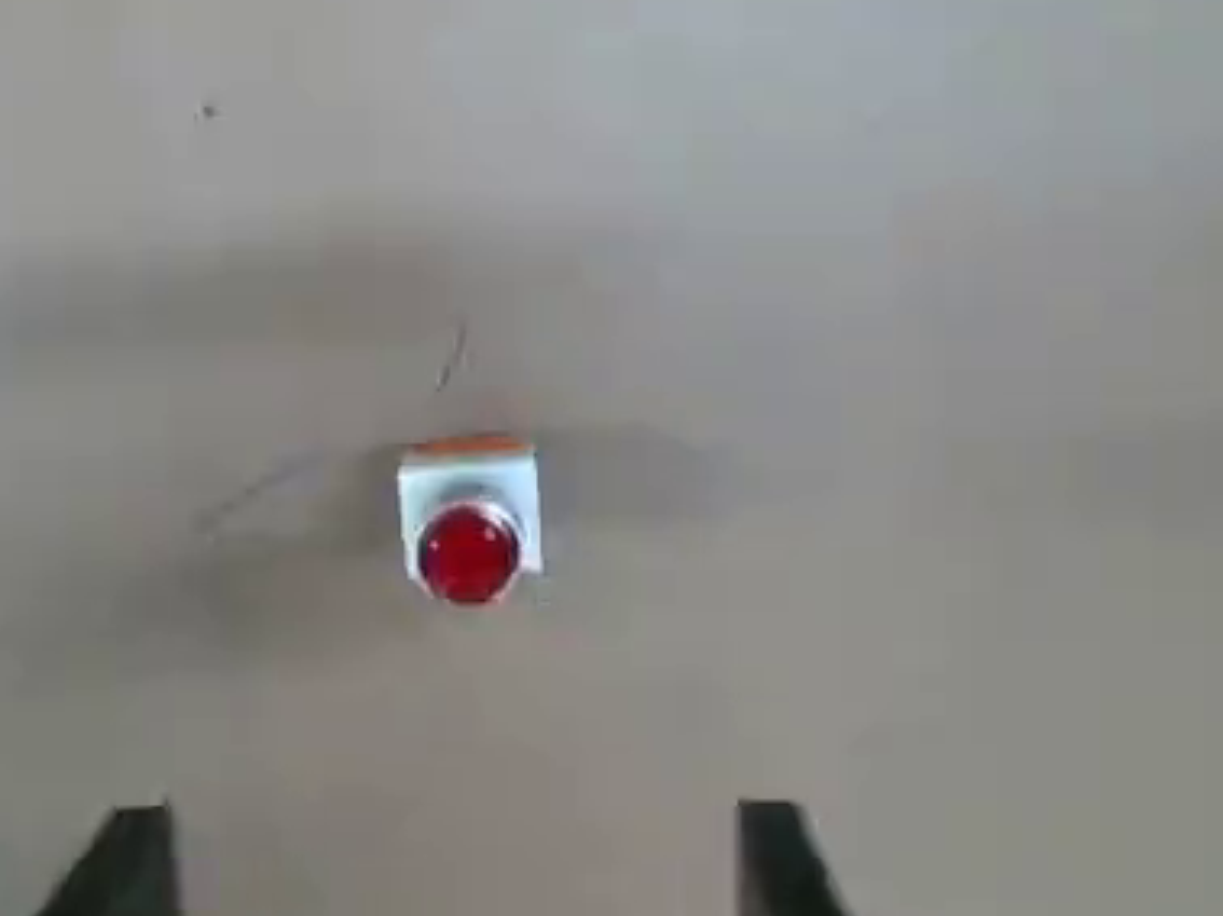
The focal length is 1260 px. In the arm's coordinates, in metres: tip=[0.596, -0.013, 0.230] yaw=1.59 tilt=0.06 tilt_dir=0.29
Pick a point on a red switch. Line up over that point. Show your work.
Red switch: pixel (473, 551)
Where the gripper would land: (491, 509)
Offset right in the image: about -0.004 m
Offset up in the image: about -0.009 m
Image right, in the arm's axes = (cos(yaw), sin(yaw)) = (cos(1.59), sin(1.59)) = (-0.019, 1.000)
Image up, in the arm's axes = (-sin(yaw), cos(yaw)) = (-1.000, -0.019)
Move = offset right * image right + offset up * image up = -0.004 * (-0.019, 1.000) + (-0.009) * (-1.000, -0.019) = (0.009, -0.004) m
Goal = tip + move = (0.596, -0.013) + (0.009, -0.004) = (0.605, -0.017) m
Length of the move = sqrt(0.009^2 + (-0.004)^2) = 0.010 m
Lined up before the move (within 0.02 m)? 0.010 < 0.02, so yes
